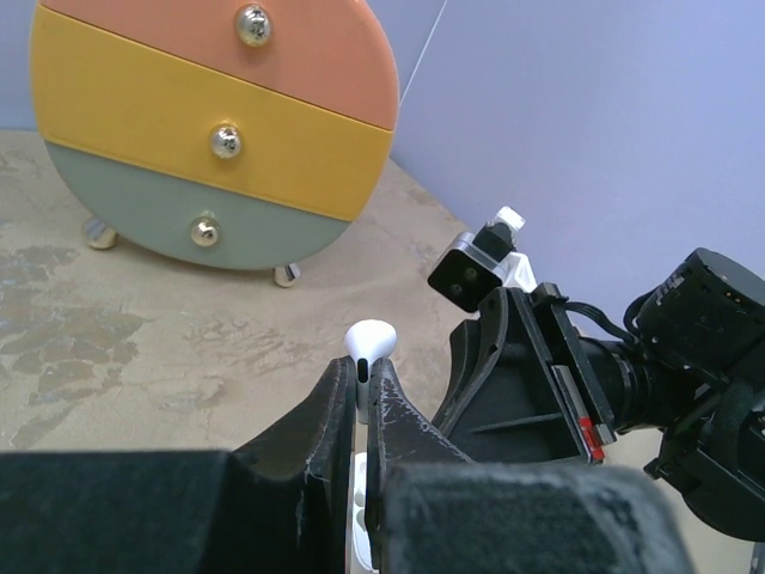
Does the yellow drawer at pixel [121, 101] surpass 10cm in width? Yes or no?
no
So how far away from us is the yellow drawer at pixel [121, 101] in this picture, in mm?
Roughly 287mm from the viewpoint.
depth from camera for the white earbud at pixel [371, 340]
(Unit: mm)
It's roughly 141mm from the lens.
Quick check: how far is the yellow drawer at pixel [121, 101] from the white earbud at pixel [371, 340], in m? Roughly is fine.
My estimate is 0.26m.
